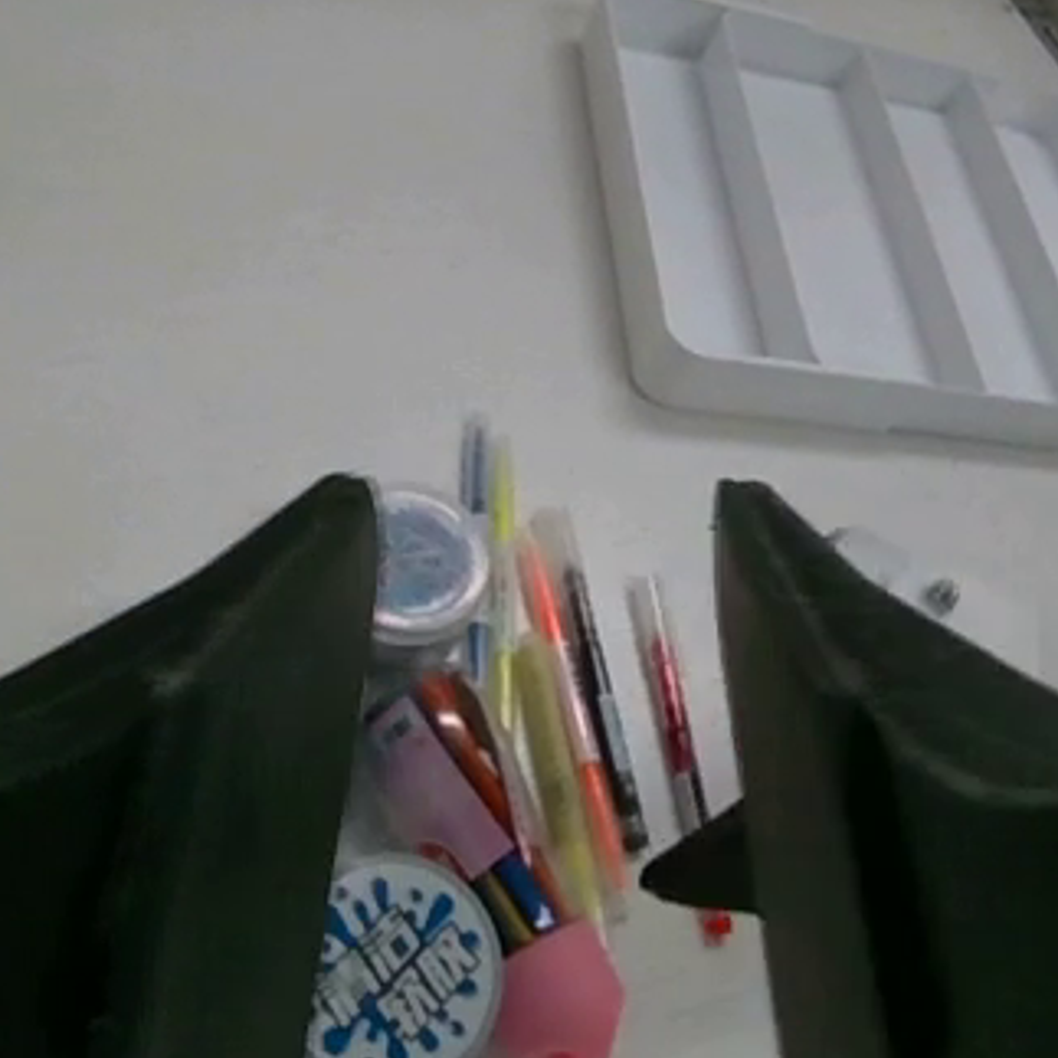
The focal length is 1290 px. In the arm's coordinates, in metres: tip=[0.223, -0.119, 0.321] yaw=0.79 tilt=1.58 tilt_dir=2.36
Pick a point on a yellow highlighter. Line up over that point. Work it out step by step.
Yellow highlighter: at (538, 679)
Spot straight below the gripper: (216, 1046)
Gap right in the picture ≈ 0.095 m
Gap up in the picture ≈ 0.131 m
Picture right, in the arm's axes = (cos(yaw), sin(yaw)) = (cos(0.79), sin(0.79)) = (0.704, 0.710)
Picture up, in the arm's axes = (-sin(yaw), cos(yaw)) = (-0.710, 0.704)
Move = gap right × picture right + gap up × picture up = 0.095 × (0.704, 0.710) + 0.131 × (-0.710, 0.704) = (-0.026, 0.160) m
Target = tip + move = (0.223, -0.119) + (-0.026, 0.160) = (0.197, 0.041) m
Distance to move = √((-0.026)² + 0.160²) = 0.162 m
Lined up before the move (within 0.02 m)? 0.162 ≥ 0.02, so no
